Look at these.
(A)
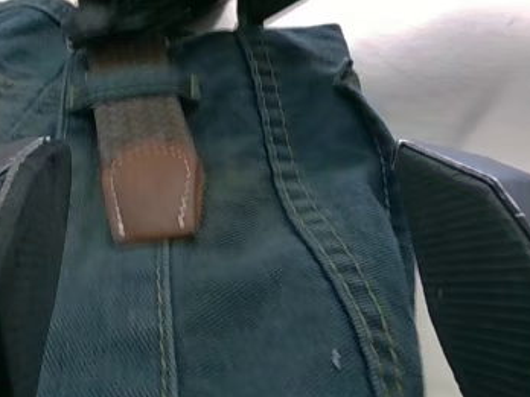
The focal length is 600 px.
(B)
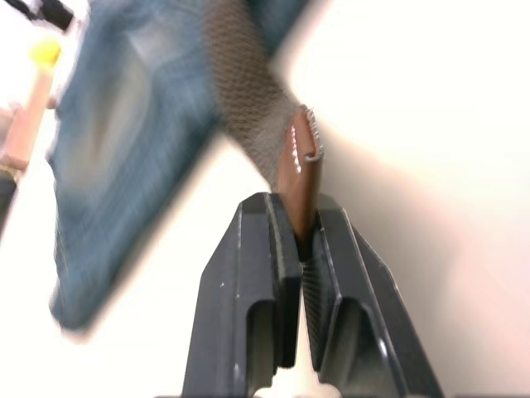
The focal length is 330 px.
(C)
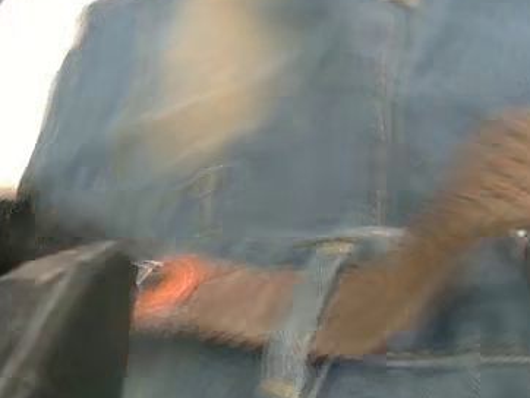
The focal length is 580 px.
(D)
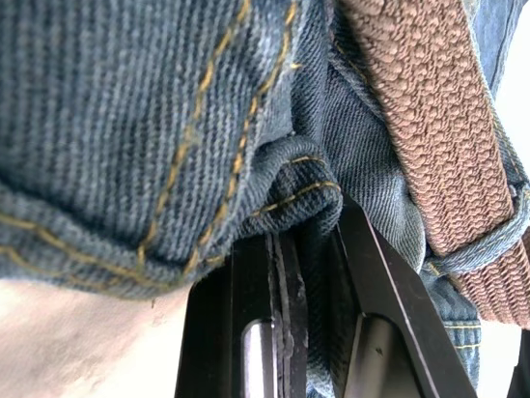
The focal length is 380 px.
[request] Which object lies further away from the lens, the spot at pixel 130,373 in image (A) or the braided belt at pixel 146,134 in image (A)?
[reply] The braided belt at pixel 146,134 in image (A).
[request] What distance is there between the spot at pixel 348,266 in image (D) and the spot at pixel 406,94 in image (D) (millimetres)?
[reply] 48mm.
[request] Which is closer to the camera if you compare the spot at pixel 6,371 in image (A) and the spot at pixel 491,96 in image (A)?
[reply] The spot at pixel 6,371 in image (A).
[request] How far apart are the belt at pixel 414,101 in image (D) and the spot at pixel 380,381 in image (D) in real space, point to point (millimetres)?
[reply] 63mm.
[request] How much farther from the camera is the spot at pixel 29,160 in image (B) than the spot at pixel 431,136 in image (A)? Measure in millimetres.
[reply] 247mm.
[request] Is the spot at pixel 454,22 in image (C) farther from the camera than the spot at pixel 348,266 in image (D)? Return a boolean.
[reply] True
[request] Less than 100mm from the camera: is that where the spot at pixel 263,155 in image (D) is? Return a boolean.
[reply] True
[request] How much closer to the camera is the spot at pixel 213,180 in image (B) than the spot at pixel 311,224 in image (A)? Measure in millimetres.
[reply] 39mm.
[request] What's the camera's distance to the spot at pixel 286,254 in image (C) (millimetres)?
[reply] 221mm.
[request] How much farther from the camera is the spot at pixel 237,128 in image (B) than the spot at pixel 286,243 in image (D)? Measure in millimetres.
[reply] 56mm.
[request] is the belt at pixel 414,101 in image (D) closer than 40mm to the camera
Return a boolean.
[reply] False
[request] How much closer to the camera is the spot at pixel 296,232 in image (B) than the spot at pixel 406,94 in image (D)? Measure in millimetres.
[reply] 20mm.
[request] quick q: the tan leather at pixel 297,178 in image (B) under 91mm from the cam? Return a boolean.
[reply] True
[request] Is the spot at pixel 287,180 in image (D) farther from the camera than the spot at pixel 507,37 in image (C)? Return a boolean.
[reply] False
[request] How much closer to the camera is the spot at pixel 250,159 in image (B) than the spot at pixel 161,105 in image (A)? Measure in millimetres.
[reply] 113mm.
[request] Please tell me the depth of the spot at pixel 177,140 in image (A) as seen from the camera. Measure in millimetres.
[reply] 224mm.
